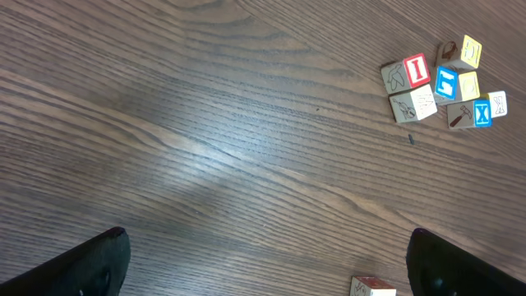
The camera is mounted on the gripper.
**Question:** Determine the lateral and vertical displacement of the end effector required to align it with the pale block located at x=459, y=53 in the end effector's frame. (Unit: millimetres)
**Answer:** Right by 216 millimetres and up by 39 millimetres.

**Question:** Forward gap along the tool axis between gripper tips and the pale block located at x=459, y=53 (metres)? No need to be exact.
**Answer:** 0.24 metres.

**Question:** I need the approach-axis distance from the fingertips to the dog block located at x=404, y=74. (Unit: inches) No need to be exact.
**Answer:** 8 inches.

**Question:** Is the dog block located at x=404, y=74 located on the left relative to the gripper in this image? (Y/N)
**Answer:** N.

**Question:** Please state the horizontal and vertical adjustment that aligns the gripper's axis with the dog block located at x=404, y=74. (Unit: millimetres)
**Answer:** Right by 142 millimetres and up by 22 millimetres.

